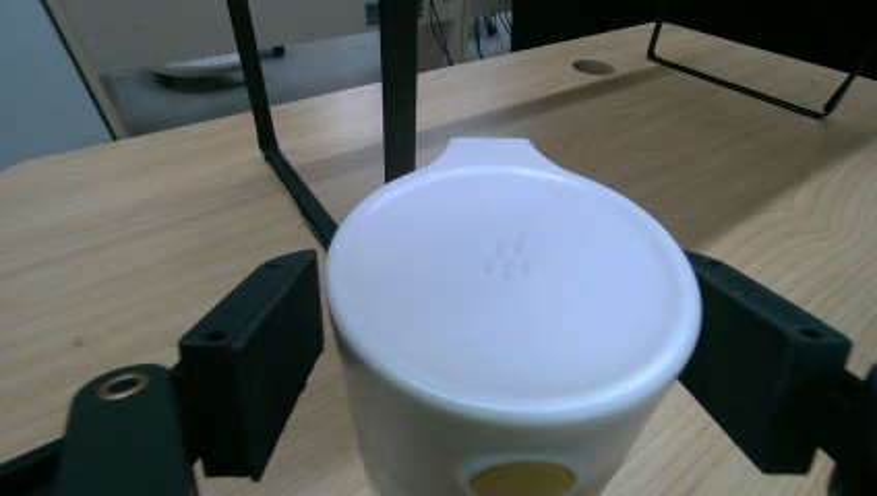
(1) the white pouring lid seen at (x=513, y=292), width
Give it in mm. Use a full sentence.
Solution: Edge to edge, the white pouring lid seen at (x=513, y=292) spans 56 millimeters.
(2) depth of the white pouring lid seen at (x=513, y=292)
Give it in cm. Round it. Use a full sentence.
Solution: From where the picture was taken, the white pouring lid seen at (x=513, y=292) is about 7 centimeters away.
